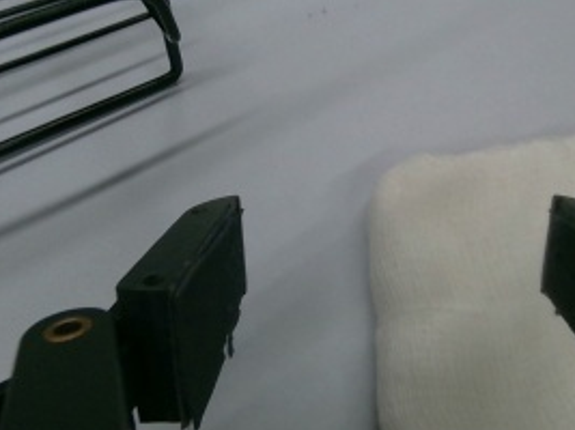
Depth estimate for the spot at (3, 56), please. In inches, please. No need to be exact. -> 7
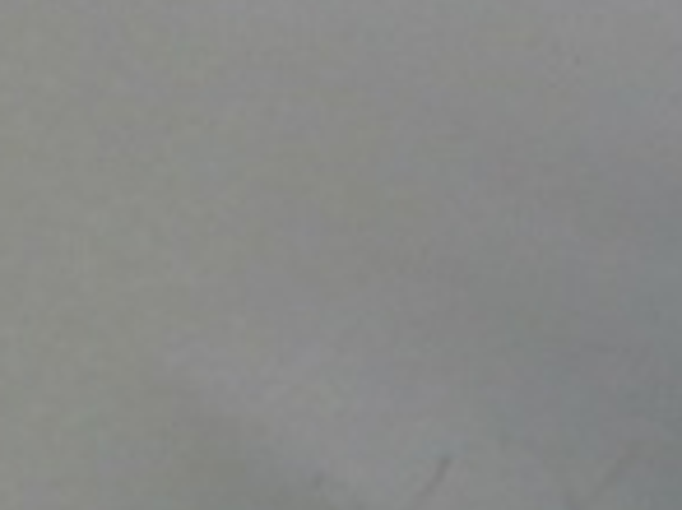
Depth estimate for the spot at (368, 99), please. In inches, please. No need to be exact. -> 8
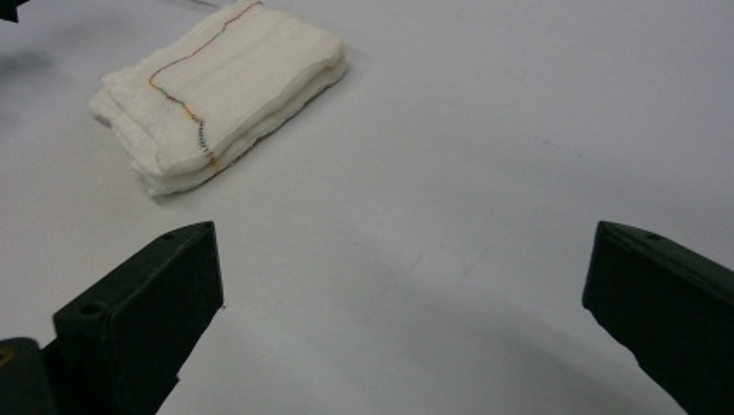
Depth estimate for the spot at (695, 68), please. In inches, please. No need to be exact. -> 7
